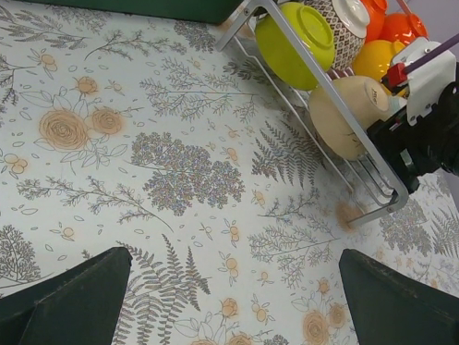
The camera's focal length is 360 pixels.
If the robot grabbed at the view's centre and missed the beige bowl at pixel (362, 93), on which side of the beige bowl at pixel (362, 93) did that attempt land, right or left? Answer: Left.
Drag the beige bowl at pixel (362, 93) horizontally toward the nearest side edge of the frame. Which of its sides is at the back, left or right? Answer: Left.
